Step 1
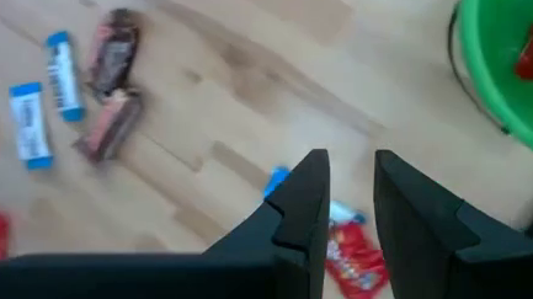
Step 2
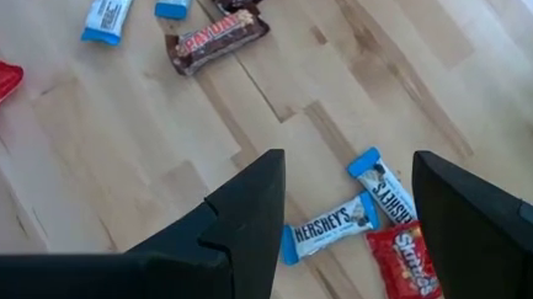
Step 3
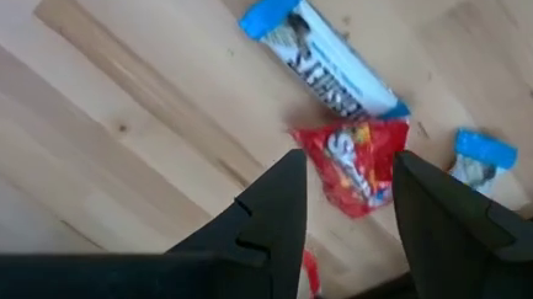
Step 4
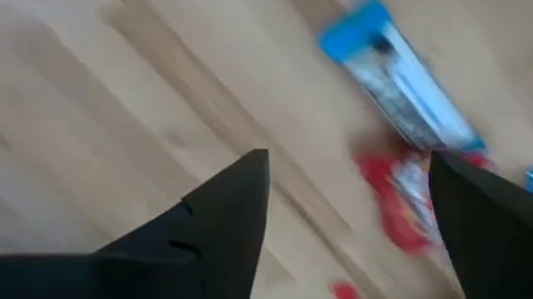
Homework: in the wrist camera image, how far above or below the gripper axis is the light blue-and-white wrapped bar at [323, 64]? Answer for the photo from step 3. About 5 mm up.
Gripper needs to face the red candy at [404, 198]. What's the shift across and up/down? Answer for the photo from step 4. 32 mm right and 63 mm down in the gripper frame.
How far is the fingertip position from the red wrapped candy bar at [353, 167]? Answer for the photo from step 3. Around 105 mm, I'd say.
